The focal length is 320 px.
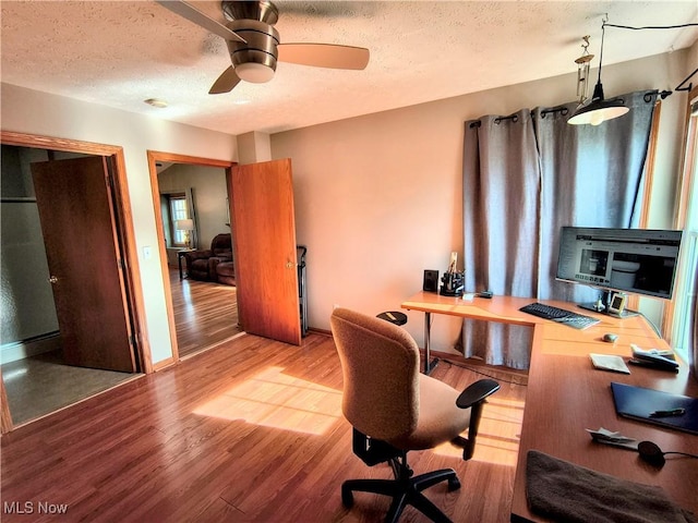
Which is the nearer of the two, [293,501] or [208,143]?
[293,501]

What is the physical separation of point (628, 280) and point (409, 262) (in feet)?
5.39

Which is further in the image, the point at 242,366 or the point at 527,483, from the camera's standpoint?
the point at 242,366

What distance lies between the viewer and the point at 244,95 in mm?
2512

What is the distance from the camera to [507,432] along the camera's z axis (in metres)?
2.11

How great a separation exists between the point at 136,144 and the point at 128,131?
12 centimetres

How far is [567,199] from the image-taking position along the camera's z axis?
2.36 m

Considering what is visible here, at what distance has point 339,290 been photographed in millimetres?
3676

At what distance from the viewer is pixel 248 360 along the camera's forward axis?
10.6ft

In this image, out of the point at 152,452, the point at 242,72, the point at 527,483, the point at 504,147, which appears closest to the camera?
the point at 527,483

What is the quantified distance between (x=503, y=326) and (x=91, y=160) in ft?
12.5

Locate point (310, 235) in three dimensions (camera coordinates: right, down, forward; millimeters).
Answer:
(-461, -305, 3807)

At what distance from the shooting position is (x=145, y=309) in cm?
299

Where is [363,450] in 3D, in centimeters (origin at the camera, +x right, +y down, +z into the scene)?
(6, 83, 141)

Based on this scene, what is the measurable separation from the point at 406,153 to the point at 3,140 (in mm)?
2963

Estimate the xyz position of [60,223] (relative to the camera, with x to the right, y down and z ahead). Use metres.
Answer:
(-2.71, -0.35, 3.01)

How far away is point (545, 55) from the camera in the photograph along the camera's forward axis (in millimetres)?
2025

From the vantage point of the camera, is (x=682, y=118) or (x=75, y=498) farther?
(x=682, y=118)

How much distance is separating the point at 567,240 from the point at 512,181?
62cm

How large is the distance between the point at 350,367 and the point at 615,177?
2.27m

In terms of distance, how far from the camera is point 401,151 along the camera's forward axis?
303cm

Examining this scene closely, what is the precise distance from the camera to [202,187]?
7.60 m

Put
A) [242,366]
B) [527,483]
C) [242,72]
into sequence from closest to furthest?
[527,483], [242,72], [242,366]
